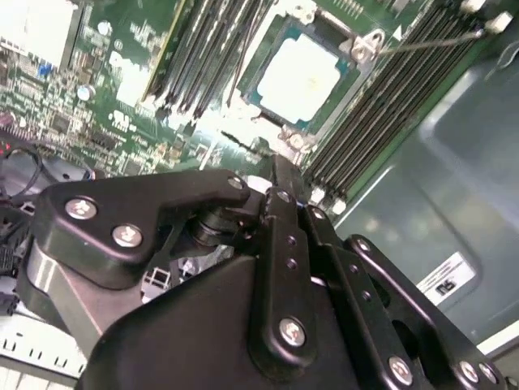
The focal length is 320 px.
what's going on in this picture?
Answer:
a black gripper with silver screws is held over a green computer motherboard that has a shiny square chip and rows of long dark slots beside it.
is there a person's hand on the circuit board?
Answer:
no, there isn't
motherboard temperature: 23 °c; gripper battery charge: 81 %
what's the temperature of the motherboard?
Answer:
the motherboard is at 23 °c.
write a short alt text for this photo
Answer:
a black robotic gripper reaching over a green circuit board inside a metal case.
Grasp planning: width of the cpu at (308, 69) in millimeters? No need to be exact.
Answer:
It's about 44 millimetres across.
